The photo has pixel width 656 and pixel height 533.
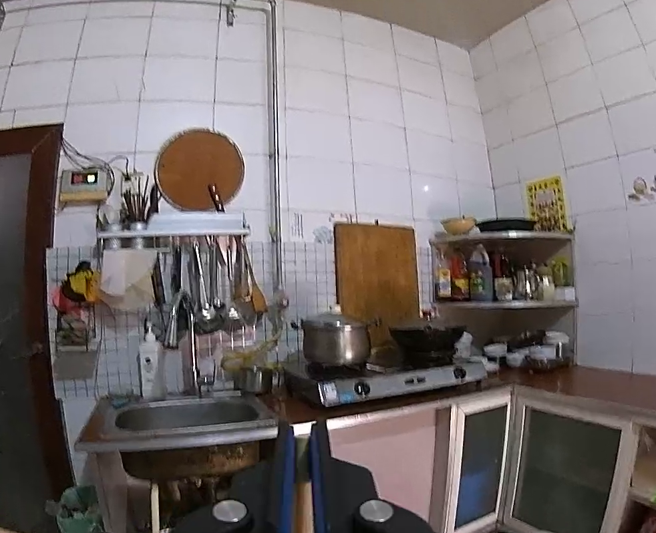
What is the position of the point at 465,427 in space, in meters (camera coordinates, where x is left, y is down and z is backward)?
(-0.505, 0.562, -1.338)

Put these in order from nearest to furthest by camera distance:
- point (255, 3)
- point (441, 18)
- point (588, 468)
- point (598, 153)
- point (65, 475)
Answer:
point (588, 468)
point (65, 475)
point (598, 153)
point (255, 3)
point (441, 18)

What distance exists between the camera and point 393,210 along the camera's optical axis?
77.69 inches

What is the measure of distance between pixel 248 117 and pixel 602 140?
165.5 centimetres

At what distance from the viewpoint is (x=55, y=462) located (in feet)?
4.07

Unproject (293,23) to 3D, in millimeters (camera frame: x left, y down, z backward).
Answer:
(153, -1279, -1873)

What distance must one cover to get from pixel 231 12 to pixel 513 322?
84.14 inches

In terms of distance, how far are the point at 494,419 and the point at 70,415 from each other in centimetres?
165.0

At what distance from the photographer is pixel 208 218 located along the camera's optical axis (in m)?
1.56

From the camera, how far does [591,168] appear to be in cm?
165.9

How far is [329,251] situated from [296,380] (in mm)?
633

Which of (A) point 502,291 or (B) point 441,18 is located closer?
(A) point 502,291

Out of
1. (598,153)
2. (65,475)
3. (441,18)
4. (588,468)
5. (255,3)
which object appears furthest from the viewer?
(441,18)

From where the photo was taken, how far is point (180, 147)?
1.56 meters

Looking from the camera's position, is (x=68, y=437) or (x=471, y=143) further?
(x=471, y=143)

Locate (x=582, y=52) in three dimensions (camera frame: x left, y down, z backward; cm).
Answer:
(-130.6, -114.6, -161.0)

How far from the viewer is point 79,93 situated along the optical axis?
56.02 inches

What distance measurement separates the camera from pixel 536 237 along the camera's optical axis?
1779mm

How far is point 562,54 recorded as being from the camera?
1722 mm

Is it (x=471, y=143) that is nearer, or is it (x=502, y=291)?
(x=502, y=291)

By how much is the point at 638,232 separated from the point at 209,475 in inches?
75.96

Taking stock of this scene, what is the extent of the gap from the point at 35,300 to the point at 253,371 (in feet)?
3.01

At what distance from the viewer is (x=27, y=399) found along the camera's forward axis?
124.2 centimetres
